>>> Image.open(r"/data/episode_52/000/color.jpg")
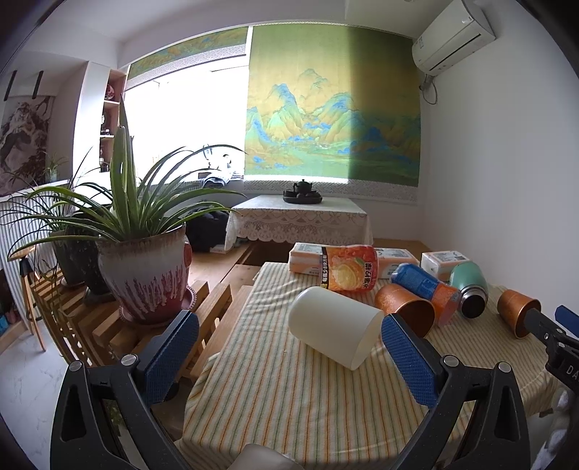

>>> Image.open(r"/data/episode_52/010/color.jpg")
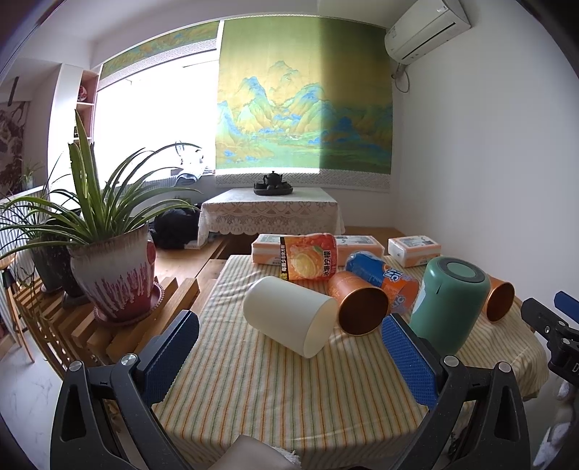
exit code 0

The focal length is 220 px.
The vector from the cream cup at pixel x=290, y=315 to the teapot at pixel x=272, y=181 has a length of 120 cm.
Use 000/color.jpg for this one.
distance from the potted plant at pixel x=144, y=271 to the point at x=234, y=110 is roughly 253 cm
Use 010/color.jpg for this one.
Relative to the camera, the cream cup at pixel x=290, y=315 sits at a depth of 22 cm.
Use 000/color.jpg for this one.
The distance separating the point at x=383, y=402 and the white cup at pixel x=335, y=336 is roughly 9 cm.
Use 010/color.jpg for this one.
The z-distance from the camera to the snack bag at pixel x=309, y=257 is 37 cm.
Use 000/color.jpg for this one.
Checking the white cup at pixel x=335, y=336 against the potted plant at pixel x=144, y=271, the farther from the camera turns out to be the potted plant.
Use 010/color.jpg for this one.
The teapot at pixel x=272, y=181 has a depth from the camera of 132 cm.
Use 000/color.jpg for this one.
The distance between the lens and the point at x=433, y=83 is 120 cm.
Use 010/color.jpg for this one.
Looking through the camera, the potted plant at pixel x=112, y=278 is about 23 cm away.
